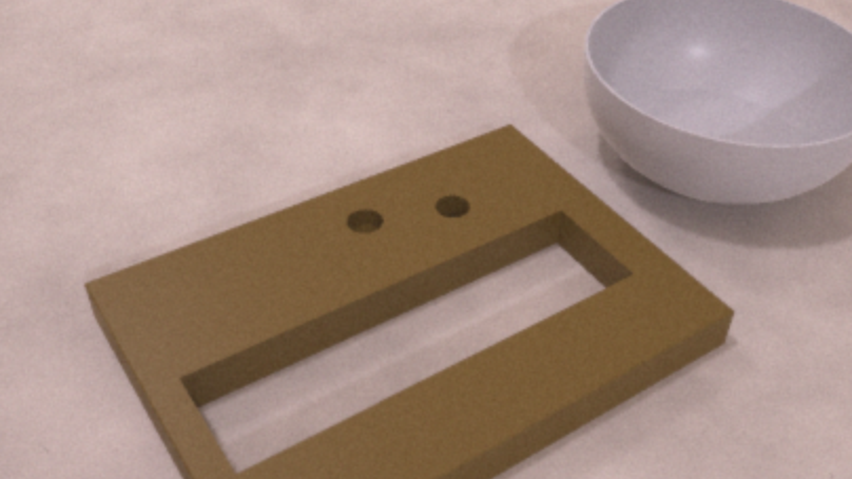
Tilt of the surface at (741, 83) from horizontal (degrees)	43 degrees
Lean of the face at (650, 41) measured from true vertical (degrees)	23 degrees
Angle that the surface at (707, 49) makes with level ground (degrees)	59 degrees
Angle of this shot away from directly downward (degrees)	48 degrees
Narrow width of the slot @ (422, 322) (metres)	0.040 metres
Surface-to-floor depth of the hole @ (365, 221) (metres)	0.007 metres
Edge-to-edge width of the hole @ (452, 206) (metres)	0.013 metres
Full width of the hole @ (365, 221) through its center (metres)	0.013 metres
